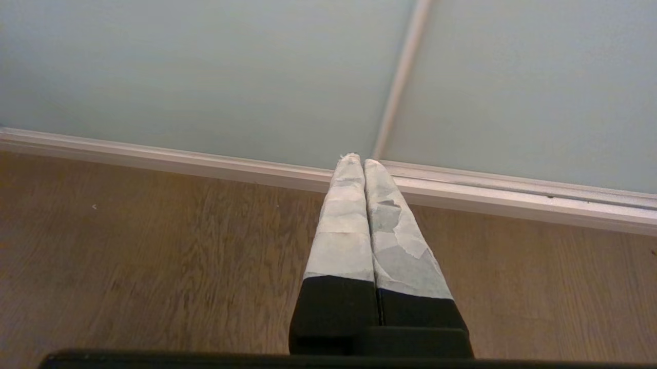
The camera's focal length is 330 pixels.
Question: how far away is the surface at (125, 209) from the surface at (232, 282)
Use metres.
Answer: 0.300

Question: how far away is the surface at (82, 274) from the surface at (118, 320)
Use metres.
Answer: 0.130

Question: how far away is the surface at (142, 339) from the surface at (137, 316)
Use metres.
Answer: 0.043

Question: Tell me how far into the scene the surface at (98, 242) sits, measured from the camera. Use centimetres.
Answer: 68.9

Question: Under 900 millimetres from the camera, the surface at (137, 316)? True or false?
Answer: True.

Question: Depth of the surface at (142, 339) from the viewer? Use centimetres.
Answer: 60.3

